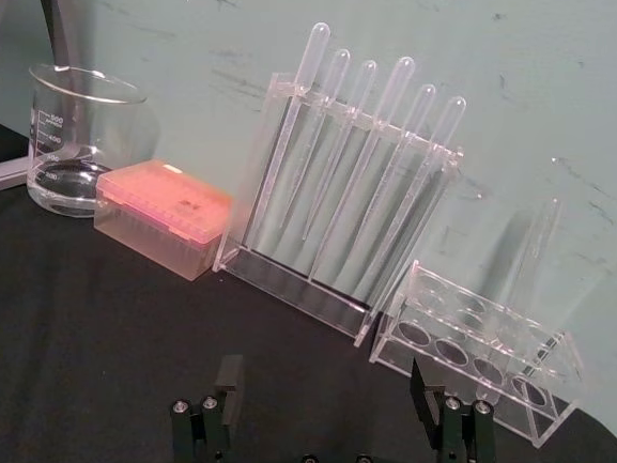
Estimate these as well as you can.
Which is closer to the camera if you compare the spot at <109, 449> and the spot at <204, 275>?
spot at <109, 449>
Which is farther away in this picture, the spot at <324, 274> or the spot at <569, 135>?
spot at <324, 274>
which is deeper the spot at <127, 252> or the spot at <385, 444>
spot at <127, 252>
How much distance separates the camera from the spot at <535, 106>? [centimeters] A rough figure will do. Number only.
33
